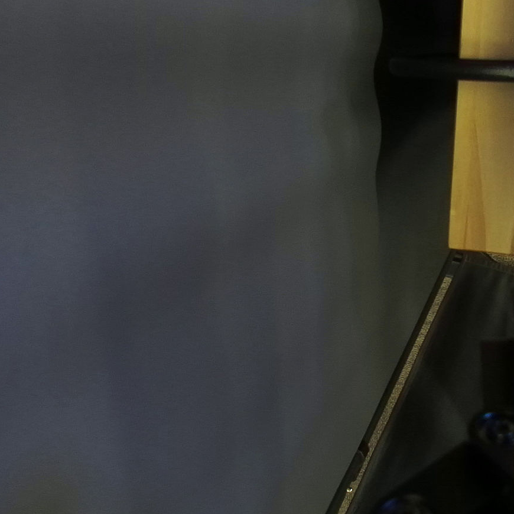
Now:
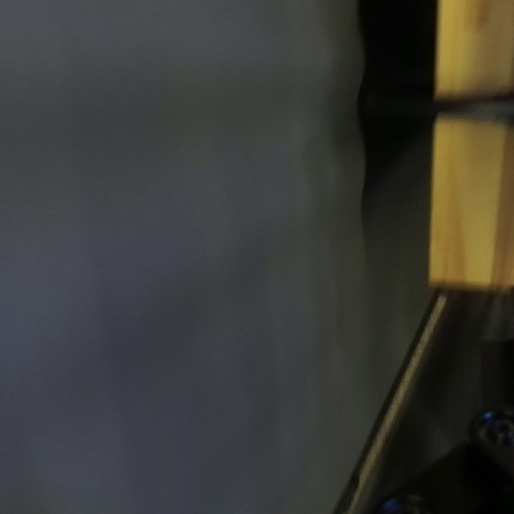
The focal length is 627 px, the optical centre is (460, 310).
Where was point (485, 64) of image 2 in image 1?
[512, 26]
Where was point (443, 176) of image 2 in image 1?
[465, 142]
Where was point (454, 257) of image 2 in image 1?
[474, 225]
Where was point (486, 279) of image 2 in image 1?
[506, 249]
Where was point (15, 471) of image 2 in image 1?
[37, 419]
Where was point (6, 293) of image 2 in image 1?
[32, 233]
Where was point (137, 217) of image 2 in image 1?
[161, 166]
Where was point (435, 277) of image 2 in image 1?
[454, 246]
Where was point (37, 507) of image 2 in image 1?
[58, 457]
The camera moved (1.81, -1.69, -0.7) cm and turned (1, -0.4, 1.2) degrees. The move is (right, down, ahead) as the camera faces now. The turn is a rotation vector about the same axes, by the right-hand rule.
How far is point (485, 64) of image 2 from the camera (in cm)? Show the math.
In image 1: (512, 26)
Lens distortion: small
Without the rotation = (512, 26) rotated by (-1, 0.4, -1.2) degrees = (510, 38)
Disparity in y = 38 − 64 = -26 px
Pixels from centre = 38 − 310 = -272 px
Depth = (focal length × move down − pixels from centre × move ahead) / disparity = (627 × (-1.69) − (-272) × (-0.7)) / (-26) = (-1059.63 − 190.4) / (-26) = -1250.03 / (-26) = 48.1 cm
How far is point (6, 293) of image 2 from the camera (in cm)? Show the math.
In image 1: (32, 233)
Lens distortion: small
Without the rotation = (32, 233) rotated by (-1, 0.4, -1.2) degrees = (38, 253)
Disparity in y = 253 − 293 = -40 px
Pixels from centre = 253 − 310 = -57 px
Depth = (focal length × move down − pixels from centre × move ahead) / disparity = (627 × (-1.69) − (-57) × (-0.7)) / (-40) = (-1059.63 − 39.9) / (-40) = -1099.53 / (-40) = 27.5 cm
